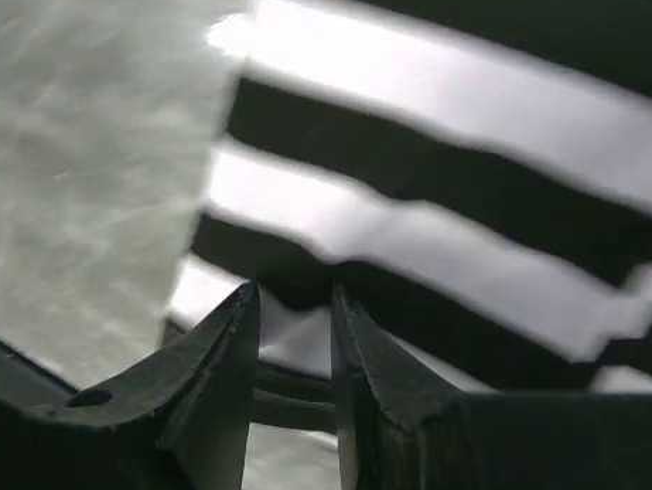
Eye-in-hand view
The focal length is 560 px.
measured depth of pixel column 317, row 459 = 7 inches.
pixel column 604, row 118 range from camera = 5 inches.
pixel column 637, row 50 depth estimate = 4 inches.
